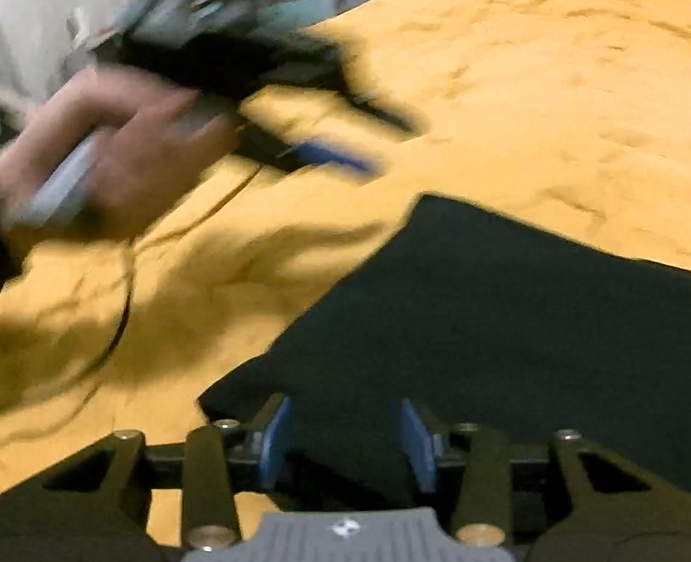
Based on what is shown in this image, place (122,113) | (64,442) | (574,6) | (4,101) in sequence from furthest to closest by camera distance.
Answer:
(4,101) → (574,6) → (64,442) → (122,113)

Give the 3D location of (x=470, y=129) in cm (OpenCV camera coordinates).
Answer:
(13.6, -16.7, 47.9)

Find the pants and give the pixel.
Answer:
[537,325]

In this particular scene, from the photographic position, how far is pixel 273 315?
0.31m

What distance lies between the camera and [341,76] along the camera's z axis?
0.24 m

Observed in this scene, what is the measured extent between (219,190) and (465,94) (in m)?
0.35

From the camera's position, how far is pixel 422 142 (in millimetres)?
471

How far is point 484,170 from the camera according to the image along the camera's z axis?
40.6cm

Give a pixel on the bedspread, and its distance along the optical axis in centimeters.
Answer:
(628,116), 45.8 centimeters

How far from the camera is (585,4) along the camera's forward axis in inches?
36.30

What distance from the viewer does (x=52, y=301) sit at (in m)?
0.39

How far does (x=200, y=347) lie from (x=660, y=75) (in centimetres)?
76.5

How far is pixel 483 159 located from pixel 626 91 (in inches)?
12.44

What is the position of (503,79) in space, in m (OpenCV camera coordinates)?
(0.229, -0.295, 0.603)

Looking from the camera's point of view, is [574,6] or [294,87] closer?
[294,87]

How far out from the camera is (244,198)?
0.45 m

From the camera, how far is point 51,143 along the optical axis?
0.688 ft

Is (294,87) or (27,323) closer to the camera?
(294,87)

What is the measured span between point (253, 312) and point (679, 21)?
121.7 centimetres
